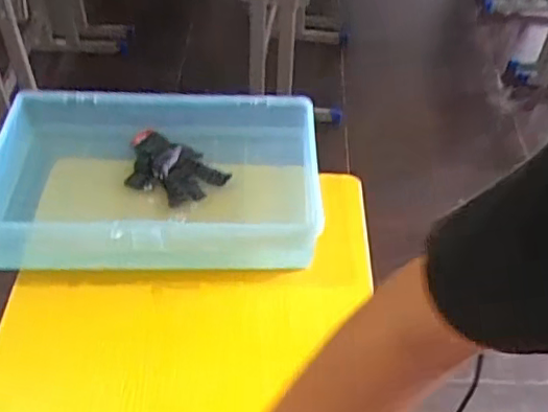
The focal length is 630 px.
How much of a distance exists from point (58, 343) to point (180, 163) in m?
0.245

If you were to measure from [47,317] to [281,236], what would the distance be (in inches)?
9.75

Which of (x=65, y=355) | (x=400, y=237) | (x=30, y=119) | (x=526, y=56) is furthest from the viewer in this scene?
(x=526, y=56)

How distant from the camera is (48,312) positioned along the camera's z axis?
2.109 feet

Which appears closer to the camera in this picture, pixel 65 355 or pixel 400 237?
pixel 65 355

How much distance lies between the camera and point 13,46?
152.8 cm

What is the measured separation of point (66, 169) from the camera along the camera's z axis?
750 millimetres

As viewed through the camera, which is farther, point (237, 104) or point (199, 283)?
point (237, 104)

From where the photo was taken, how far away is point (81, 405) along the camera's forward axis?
0.603 m

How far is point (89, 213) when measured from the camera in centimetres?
73.1

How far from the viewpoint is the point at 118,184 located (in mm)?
746

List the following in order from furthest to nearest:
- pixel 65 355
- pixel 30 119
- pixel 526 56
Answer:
pixel 526 56
pixel 30 119
pixel 65 355

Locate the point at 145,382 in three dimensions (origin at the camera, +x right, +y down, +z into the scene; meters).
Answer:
(-0.127, 0.175, 0.629)

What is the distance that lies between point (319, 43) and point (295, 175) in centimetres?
137.2

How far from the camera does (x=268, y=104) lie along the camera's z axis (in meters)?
0.781

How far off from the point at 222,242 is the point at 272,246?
0.179 ft

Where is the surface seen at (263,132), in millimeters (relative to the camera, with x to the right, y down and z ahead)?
(-13, -96, 815)

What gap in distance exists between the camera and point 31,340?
62.2 cm

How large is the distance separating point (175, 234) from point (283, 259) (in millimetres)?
122

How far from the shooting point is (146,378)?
0.632 meters

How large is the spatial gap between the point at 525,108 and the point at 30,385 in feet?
5.502

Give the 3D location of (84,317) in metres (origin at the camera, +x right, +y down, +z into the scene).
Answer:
(-0.191, 0.112, 0.640)

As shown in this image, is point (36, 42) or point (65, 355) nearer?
point (65, 355)
